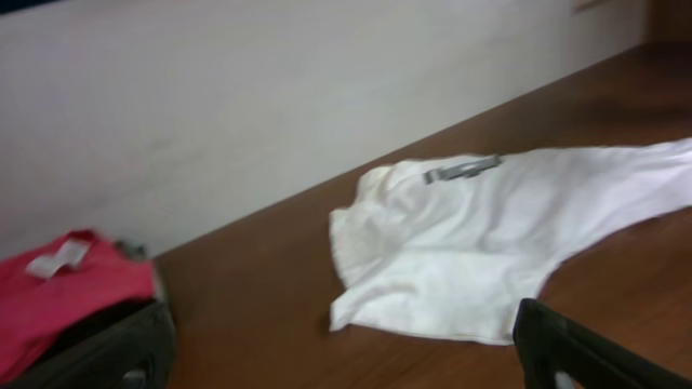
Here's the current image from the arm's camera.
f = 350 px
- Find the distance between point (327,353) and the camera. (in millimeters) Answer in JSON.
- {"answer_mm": 315}
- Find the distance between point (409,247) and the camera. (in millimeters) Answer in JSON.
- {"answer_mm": 385}
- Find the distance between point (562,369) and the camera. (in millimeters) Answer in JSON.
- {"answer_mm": 76}
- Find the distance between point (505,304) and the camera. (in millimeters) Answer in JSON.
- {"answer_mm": 306}
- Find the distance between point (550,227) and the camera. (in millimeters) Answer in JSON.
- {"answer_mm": 368}
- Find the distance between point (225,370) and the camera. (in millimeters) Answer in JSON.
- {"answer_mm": 332}
